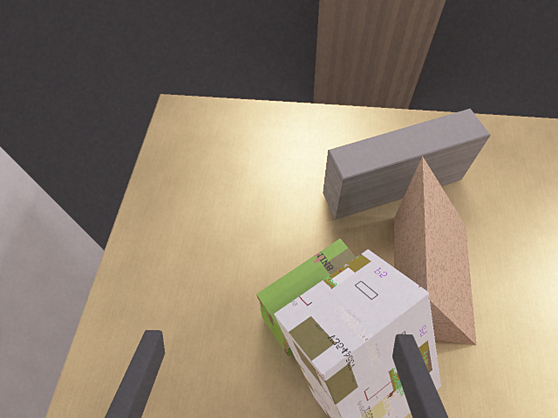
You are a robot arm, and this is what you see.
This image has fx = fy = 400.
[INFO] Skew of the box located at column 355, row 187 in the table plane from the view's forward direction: 75°
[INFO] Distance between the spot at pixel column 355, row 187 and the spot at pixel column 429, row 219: 2.5 inches
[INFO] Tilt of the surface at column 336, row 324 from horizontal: 29°
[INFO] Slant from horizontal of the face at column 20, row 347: 90°
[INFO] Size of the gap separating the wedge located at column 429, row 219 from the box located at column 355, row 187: 0.5 inches
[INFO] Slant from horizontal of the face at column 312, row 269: 0°
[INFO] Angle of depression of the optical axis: 60°
